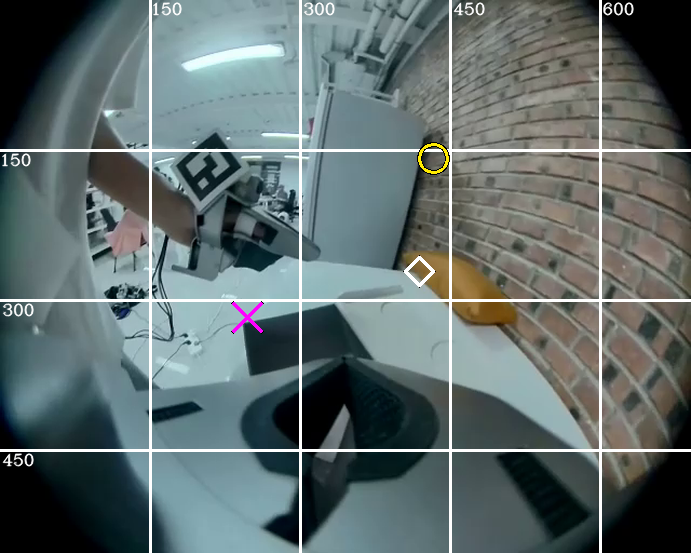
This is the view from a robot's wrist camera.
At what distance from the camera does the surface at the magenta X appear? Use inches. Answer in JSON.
{"value_in": 12.0}
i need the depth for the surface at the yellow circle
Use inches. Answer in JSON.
{"value_in": 27.0}
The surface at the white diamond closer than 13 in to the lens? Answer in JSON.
{"value": false}
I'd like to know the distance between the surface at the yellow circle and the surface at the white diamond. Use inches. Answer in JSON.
{"value_in": 25.8}
